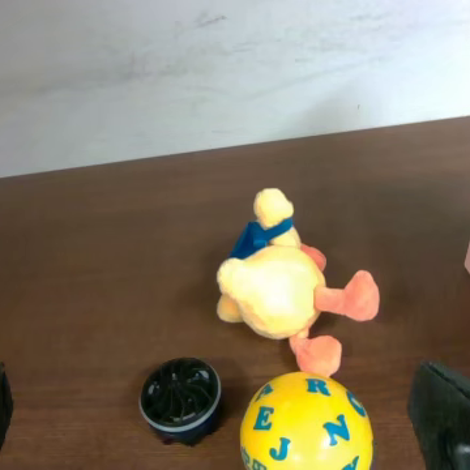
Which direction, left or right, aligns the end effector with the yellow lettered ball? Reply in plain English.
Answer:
Right for the yellow lettered ball.
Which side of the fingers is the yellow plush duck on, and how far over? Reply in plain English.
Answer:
Around 4.3 centimeters to the right.
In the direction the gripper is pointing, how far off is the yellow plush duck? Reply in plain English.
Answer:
16.8 centimeters ahead.
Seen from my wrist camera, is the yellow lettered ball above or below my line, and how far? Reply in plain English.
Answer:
10.2 centimeters down.
